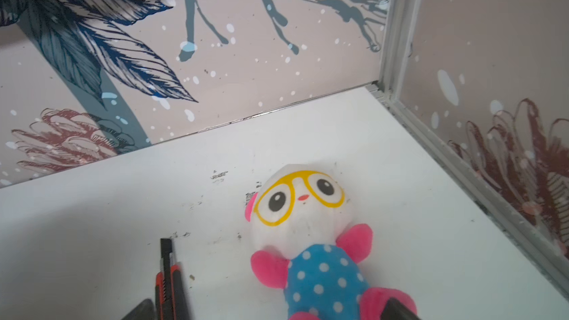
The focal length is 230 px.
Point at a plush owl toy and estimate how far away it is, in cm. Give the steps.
Location: (310, 244)
Edge pixels: (262, 283), (371, 245)
Apparent size = sqrt((371 - 262)^2 + (283 - 245)^2) = 115 px
Actual size: about 11.4 cm
Depth = focal length * actual size / apparent size = 230 * 11.4 / 115 = 22.8 cm
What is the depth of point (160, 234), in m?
0.350
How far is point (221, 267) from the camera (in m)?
0.298
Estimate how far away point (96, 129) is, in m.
0.509
